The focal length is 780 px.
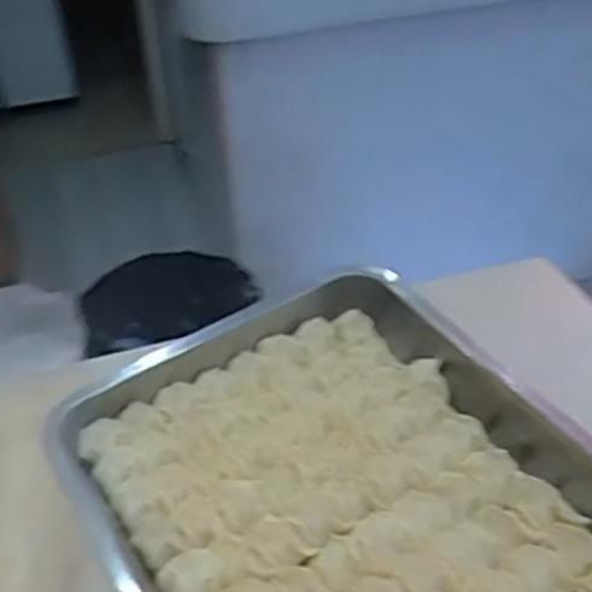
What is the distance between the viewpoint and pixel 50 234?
234.4 centimetres

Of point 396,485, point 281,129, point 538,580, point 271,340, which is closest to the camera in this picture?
point 538,580

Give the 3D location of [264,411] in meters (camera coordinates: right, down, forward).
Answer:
(-0.023, 0.085, 0.563)

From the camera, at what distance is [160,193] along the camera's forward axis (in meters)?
2.547

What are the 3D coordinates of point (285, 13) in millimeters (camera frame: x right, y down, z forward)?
(-34, -673, 2027)

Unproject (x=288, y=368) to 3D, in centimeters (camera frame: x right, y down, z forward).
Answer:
(-0.6, 5.6, 59.1)

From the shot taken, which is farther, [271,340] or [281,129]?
[281,129]

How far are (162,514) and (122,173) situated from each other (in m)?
2.108

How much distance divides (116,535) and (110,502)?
38 millimetres

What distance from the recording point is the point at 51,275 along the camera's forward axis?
2315 millimetres

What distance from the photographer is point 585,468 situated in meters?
0.509

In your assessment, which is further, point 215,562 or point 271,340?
point 271,340

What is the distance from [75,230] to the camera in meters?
2.397

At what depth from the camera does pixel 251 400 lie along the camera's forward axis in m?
0.568

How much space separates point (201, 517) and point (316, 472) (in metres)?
0.083

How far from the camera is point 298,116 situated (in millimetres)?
2262

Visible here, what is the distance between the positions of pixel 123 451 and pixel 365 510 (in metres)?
0.174

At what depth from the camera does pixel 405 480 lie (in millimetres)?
503

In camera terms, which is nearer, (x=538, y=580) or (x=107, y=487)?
(x=538, y=580)

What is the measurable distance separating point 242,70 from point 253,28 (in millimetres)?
100

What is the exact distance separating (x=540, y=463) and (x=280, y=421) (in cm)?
17.6

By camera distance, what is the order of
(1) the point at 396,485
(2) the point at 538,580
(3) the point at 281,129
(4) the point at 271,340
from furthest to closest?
(3) the point at 281,129, (4) the point at 271,340, (1) the point at 396,485, (2) the point at 538,580

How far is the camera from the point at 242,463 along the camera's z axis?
0.528 metres
